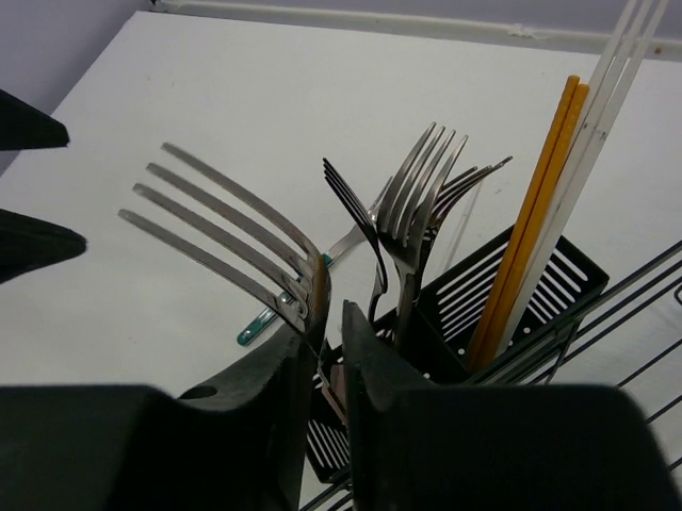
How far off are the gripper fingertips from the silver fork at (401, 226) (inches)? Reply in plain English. It's 1.7 inches.
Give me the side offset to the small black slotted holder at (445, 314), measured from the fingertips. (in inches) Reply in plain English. I'd say 2.6 inches right.
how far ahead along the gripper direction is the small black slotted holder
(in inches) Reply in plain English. Close to 2.0 inches.
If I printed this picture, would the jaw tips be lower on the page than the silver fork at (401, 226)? Yes.
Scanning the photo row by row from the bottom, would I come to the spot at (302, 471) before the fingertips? Yes.
